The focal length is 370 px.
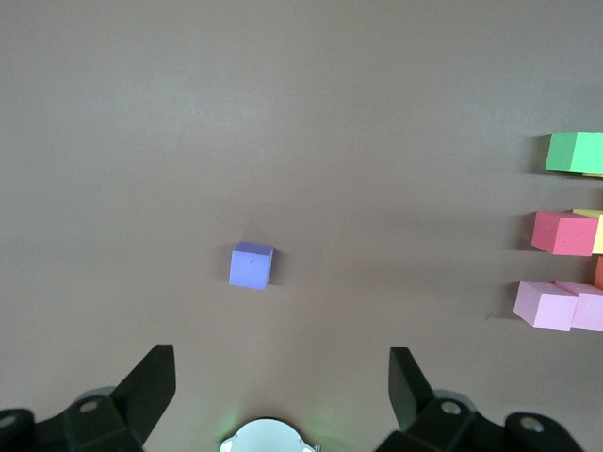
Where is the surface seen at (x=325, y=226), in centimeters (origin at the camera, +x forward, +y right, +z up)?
(63.3, 3.6, 0.6)

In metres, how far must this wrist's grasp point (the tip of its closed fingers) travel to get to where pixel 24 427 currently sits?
0.094

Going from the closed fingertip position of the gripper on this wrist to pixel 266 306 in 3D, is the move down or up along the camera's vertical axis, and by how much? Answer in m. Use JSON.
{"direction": "down", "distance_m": 0.078}

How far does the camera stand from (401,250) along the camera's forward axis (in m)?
0.636

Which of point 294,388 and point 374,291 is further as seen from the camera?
point 294,388

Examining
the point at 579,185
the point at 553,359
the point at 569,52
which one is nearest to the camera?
the point at 569,52

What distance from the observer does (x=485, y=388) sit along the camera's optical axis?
2.240ft

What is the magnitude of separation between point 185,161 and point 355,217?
307 millimetres

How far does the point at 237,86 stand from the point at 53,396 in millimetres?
703

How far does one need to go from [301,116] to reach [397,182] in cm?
19.2

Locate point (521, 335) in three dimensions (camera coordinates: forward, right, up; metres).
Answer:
(0.661, 0.396, -0.193)

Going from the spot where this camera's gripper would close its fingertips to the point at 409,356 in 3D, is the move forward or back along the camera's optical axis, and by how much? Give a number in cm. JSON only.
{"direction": "back", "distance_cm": 2.5}

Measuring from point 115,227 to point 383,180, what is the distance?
47.9cm

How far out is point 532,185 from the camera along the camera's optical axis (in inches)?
23.95

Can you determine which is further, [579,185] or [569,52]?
[579,185]

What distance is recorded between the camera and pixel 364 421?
707 millimetres

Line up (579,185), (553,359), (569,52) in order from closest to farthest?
(569,52) < (579,185) < (553,359)

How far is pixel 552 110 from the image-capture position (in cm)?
58.4

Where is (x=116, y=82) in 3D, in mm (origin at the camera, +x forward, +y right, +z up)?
(599, -311, 244)

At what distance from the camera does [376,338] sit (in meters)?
0.671

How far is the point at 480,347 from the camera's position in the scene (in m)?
0.667

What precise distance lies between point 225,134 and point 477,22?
17.11 inches

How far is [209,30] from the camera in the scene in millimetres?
579

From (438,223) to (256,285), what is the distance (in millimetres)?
325

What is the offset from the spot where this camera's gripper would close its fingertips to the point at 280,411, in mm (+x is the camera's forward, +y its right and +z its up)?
(546, -37, -294)

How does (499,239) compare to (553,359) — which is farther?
(553,359)

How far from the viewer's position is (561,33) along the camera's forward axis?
1.841ft
